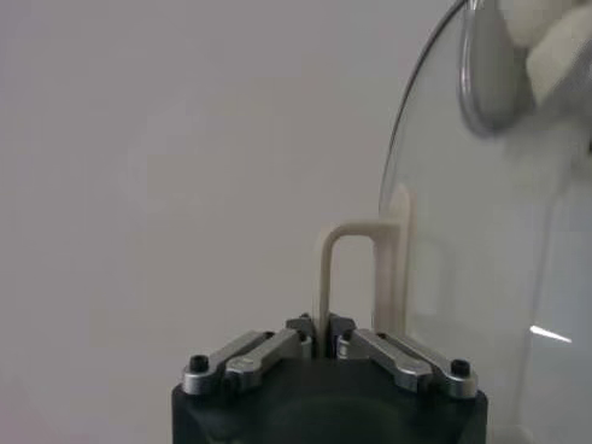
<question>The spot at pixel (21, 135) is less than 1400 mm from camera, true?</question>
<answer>Yep</answer>
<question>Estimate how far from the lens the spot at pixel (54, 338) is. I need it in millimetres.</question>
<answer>667 mm</answer>
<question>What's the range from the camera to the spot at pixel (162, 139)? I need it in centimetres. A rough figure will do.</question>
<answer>61 cm</answer>
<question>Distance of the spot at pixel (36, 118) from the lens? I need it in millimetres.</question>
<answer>624 mm</answer>
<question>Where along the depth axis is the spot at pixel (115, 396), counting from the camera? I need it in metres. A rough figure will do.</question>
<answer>0.67 m</answer>
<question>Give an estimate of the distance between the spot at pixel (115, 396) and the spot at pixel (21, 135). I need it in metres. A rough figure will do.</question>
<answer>0.45 m</answer>
